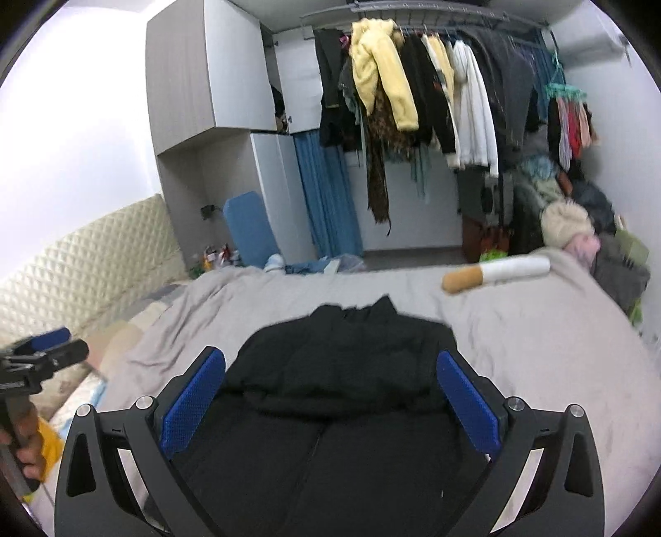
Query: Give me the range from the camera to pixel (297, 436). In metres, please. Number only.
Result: 0.381
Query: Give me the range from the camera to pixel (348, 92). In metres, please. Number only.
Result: 1.140
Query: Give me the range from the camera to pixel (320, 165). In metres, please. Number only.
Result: 2.051
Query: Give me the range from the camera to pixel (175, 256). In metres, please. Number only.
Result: 1.246
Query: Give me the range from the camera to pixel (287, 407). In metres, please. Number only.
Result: 0.410
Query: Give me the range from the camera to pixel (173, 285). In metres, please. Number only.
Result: 1.063
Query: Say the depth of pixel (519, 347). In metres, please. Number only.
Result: 0.471
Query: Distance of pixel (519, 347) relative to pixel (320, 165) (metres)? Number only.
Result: 2.010
